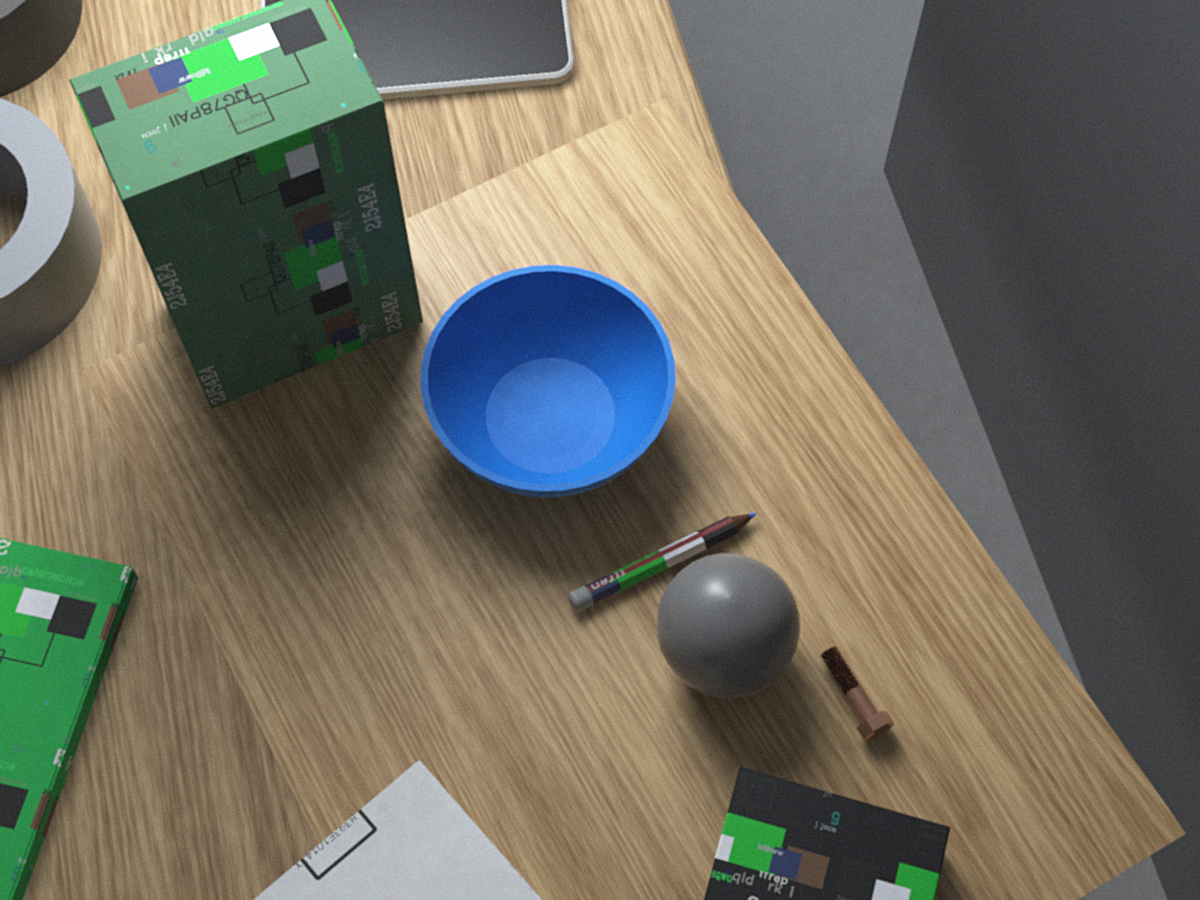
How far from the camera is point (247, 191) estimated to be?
0.673m

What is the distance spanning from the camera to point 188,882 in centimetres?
70.6

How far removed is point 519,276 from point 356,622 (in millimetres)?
161

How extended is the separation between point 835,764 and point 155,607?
285 mm

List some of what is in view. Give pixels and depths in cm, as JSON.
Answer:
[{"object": "box", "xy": [259, 192], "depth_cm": 67.7}, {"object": "bolt", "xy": [857, 696], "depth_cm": 72.7}]

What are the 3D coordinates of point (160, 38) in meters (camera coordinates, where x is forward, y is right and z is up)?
(0.880, -0.212, 0.198)

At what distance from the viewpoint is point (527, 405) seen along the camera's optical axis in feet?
2.592

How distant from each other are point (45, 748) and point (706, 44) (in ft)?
4.291

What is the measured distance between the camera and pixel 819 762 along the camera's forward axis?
726 mm

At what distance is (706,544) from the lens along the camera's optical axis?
759 millimetres

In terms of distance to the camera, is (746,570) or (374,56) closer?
(746,570)

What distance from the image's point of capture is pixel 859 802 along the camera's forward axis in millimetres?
691

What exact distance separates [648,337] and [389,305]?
113mm

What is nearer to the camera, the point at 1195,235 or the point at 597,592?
the point at 597,592

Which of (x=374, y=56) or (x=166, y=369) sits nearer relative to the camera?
(x=166, y=369)

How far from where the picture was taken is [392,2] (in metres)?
0.879

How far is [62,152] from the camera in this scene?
794 mm

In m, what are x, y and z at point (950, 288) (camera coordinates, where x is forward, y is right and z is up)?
(1.680, 0.322, 0.148)
